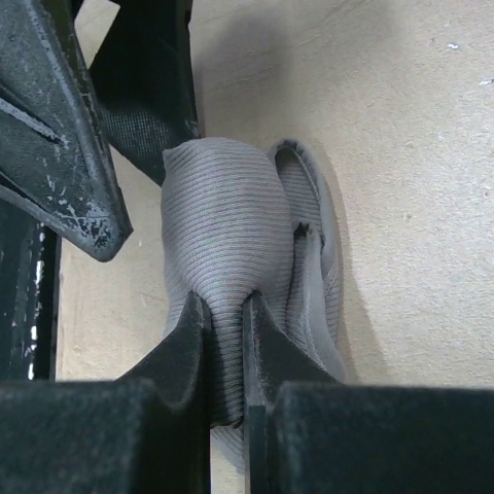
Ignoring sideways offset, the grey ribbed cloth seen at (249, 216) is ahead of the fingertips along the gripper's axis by 0.014 m.
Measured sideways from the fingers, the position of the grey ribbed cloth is 0.006 m right.
